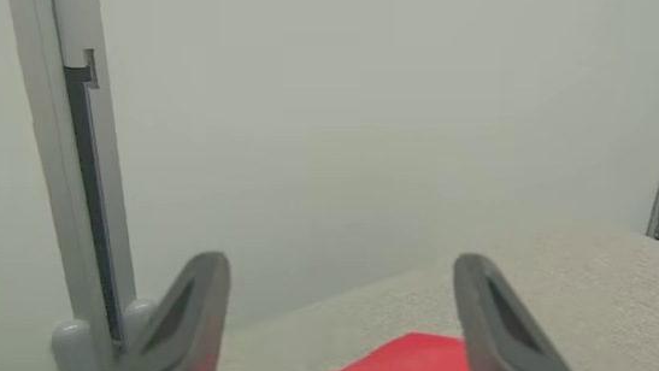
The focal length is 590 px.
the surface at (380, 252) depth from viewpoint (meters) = 0.765
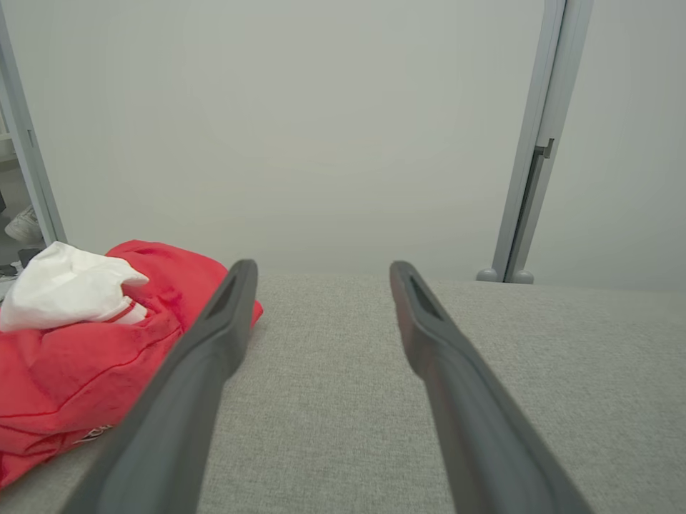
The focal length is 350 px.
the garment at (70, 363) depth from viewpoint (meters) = 0.199
